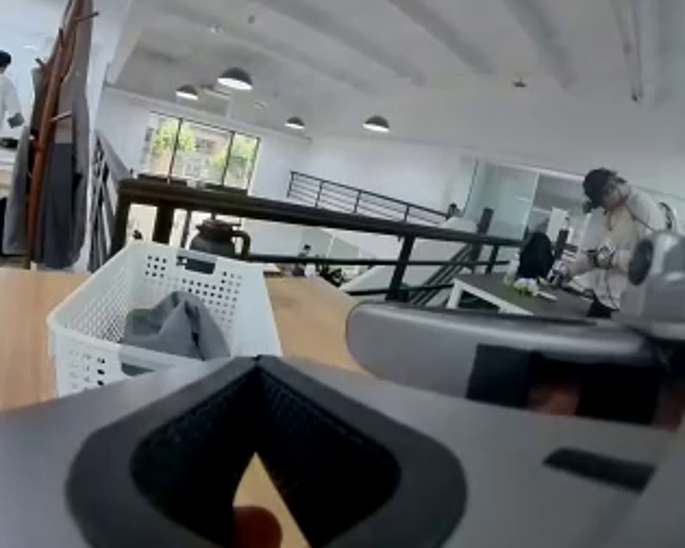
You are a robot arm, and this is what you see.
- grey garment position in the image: (x=172, y=329)
